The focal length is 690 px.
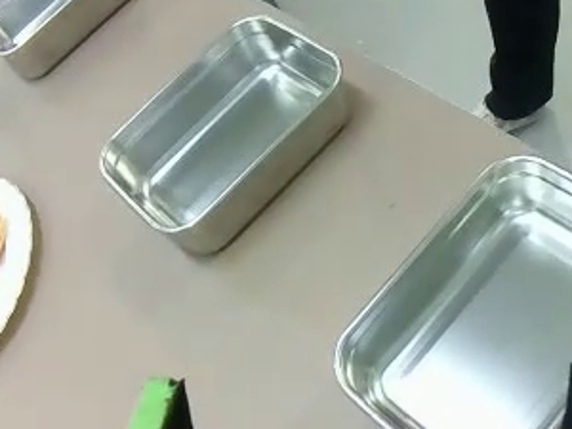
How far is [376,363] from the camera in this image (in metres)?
0.418

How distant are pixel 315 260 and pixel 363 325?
0.098 m

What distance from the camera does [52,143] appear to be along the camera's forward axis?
0.651m

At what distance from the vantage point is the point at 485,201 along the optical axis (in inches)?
16.43

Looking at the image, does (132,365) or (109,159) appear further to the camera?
(109,159)

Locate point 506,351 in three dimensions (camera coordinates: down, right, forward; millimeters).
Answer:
(86, 135, 405)

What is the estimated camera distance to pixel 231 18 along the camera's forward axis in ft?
2.129

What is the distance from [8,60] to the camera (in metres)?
0.684

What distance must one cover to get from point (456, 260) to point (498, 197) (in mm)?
49

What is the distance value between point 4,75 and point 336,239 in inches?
18.90

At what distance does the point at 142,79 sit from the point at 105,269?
0.203 m

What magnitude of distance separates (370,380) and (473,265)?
0.099 metres

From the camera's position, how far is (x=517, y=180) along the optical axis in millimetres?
417

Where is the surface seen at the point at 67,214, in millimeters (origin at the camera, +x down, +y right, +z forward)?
(1, -195, 594)

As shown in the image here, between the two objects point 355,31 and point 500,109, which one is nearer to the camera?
point 500,109

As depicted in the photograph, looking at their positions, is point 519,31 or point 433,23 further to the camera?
point 433,23

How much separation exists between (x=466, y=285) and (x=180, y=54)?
1.208 ft

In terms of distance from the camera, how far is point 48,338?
20.99 inches

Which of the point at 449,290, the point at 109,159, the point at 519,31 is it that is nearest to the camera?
the point at 449,290

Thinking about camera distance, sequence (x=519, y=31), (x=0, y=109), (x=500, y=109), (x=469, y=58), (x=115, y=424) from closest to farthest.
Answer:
(x=115, y=424), (x=0, y=109), (x=519, y=31), (x=500, y=109), (x=469, y=58)

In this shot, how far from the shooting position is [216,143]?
22.52 inches

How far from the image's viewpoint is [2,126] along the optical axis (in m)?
0.696

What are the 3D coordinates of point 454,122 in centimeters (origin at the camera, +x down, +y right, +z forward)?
(-6.9, 12.6, 50.1)
